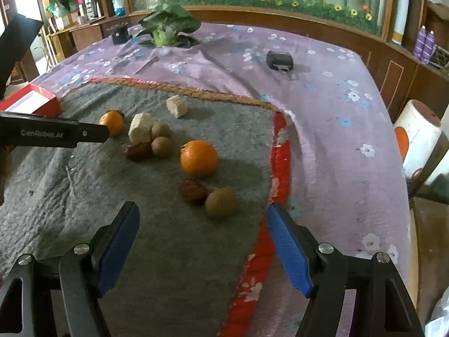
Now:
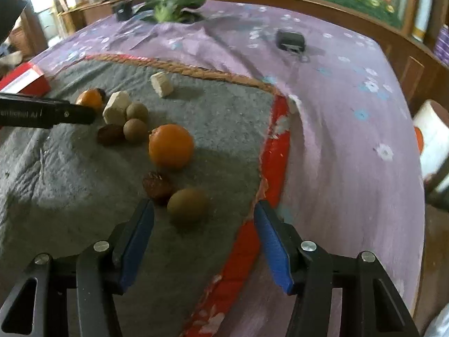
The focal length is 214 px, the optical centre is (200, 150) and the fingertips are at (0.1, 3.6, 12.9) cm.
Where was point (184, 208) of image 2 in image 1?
[221, 204]
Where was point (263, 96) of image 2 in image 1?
[265, 113]
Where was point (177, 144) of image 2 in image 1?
[206, 155]
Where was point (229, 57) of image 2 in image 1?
[230, 79]
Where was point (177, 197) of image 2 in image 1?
[214, 196]
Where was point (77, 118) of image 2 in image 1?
[95, 137]
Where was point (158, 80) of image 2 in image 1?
[175, 103]
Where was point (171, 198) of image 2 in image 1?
[207, 198]
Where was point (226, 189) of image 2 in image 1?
[246, 189]
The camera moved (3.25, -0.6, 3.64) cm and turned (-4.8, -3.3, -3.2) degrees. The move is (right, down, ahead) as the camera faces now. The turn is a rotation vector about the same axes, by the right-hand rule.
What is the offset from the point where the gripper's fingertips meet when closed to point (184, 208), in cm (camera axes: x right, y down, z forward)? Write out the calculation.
Match in image 1: (221, 204)
Lens distortion: small
Corrected for the turn = (221, 204) rotated by (4.8, 3.3, 3.2) degrees = (231, 187)
Disparity in x = 231 - 184 = 47 px
Pixels from centre = 231 - 200 = 31 px
Depth = (focal length * move right - pixels from centre * move ahead) / disparity = (214 * 3.25 - 31 * 3.64) / 47 = (695.5 - 112.84) / 47 = 582.66 / 47 = 12.4 cm
Right of the camera = (x - centre x) * depth / focal length = (184 - 200) * 12.4 / 214 = -0.9 cm
Down from the camera = (y - centre y) * depth / focal length = (208 - 150) * 12.4 / 214 = 3.4 cm
From the fingertips = (right, down, depth) - fingertips = (-0.9, 3.4, 12.4) - (0.1, 3.6, 12.9) = (-1.0, -0.2, -0.5) cm
Would closing now pinch that exact spot? yes
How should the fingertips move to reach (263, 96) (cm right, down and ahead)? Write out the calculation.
Match in image 1: (265, 113)
Lens distortion: small
Corrected for the turn = (265, 113) rotated by (4.8, 3.3, 3.2) degrees = (283, 97)
Disparity in x = 283 - 263 = 20 px
Pixels from centre = 283 - 200 = 83 px
Depth = (focal length * move right - pixels from centre * move ahead) / disparity = (214 * 3.25 - 83 * 3.64) / 20 = (695.5 - 302.12) / 20 = 393.38 / 20 = 19.7 cm
Right of the camera: about 6.1 cm
Down from the camera: about -5.3 cm
From the fingertips = (right, down, depth) - fingertips = (6.1, -5.3, 19.7) - (0.1, 3.6, 12.9) = (6.0, -8.9, 6.8) cm
Would closing now pinch that exact spot? no
